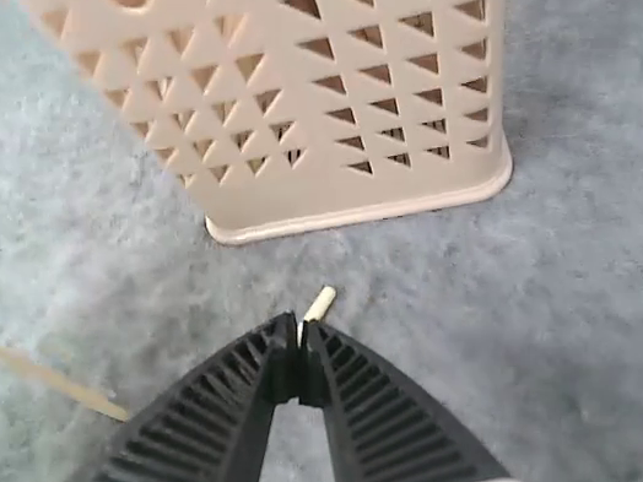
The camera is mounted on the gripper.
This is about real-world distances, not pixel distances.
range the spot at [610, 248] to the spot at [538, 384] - 6.0 centimetres
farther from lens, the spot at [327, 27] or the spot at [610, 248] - the spot at [610, 248]
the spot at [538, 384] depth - 19.2 centimetres
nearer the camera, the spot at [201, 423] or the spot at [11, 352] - the spot at [201, 423]
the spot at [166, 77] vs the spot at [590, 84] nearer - the spot at [166, 77]
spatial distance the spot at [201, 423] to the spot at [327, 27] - 12.8 centimetres
